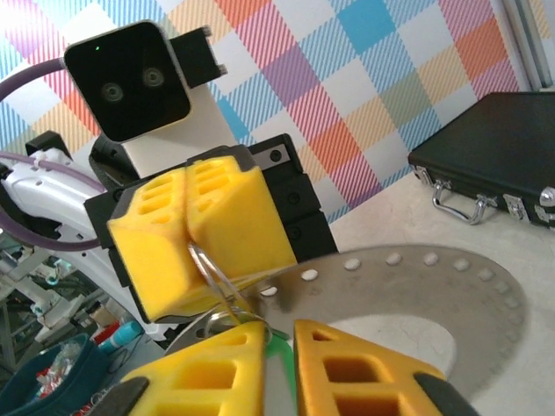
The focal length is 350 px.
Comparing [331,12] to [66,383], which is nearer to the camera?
[331,12]

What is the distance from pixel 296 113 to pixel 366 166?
19.8 cm

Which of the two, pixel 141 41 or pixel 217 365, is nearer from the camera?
pixel 217 365

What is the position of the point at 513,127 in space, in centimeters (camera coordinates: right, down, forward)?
(35.4, -12.1, 51.7)

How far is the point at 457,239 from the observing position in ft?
1.639

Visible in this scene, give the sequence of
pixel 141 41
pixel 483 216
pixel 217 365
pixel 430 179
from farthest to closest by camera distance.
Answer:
pixel 430 179 > pixel 483 216 > pixel 141 41 > pixel 217 365

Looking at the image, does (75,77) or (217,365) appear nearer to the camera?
(217,365)

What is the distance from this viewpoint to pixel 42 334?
122.7 centimetres

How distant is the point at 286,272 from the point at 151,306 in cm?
3.8

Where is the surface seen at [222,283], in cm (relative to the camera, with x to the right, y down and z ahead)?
(-1.3, 1.8, 8.3)

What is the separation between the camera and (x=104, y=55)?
0.141 m

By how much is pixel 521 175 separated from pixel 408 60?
0.369 m

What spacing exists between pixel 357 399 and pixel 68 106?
0.783 m

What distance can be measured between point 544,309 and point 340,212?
1.528ft

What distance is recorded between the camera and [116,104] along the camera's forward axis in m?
0.150

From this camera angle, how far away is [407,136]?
75.1cm

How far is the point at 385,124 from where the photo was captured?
0.736 meters

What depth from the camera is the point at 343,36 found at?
0.663 m

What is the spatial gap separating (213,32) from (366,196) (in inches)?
18.43

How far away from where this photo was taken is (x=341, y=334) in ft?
0.262

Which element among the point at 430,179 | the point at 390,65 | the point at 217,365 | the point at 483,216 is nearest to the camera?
the point at 217,365

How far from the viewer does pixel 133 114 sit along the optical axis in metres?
0.154

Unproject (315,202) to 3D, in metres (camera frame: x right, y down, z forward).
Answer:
(0.019, -0.003, 0.168)
